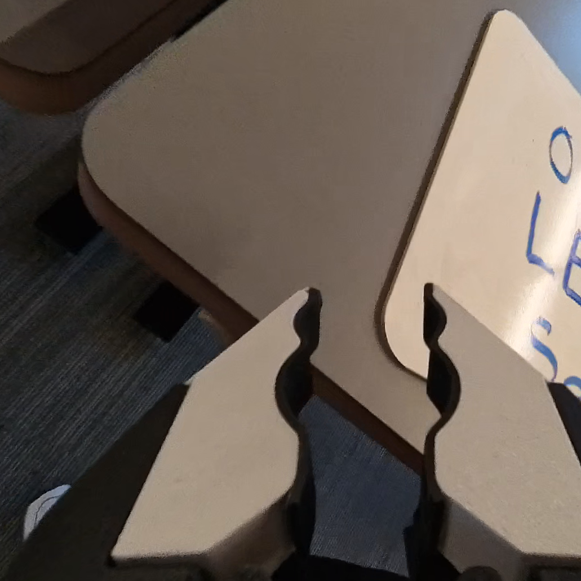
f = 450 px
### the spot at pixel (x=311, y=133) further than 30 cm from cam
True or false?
False

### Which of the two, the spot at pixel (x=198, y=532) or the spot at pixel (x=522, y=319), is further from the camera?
It's the spot at pixel (x=522, y=319).

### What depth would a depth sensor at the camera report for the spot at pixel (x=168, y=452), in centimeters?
Depth: 8.2 cm.

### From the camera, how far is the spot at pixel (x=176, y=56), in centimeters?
It's 18.1 cm away.

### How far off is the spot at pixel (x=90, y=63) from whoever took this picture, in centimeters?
It's roughly 21.4 cm from the lens.

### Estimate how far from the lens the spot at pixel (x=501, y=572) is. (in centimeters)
It's about 5.6 cm away.

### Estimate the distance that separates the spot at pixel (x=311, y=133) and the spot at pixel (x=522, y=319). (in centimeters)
Roughly 14.7 cm in a straight line.

